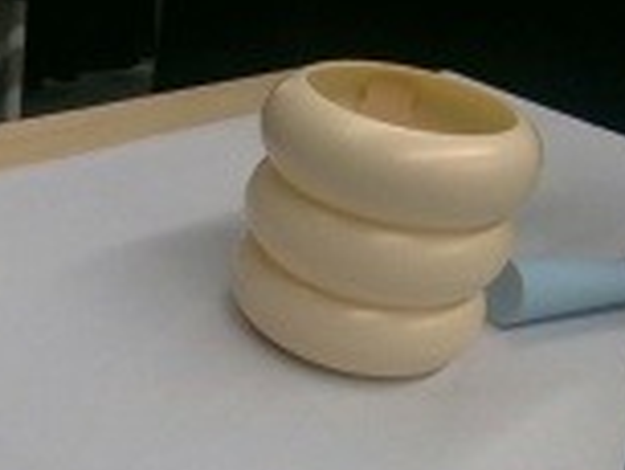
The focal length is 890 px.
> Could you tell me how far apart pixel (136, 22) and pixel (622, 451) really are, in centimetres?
roughly 240.2 cm
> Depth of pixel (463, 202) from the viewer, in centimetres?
About 31.9 cm.
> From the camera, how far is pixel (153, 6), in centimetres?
Depth: 258.6 cm.
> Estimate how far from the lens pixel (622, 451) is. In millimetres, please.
I'd estimate 355 mm.
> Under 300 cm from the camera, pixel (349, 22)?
yes
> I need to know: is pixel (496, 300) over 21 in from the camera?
no
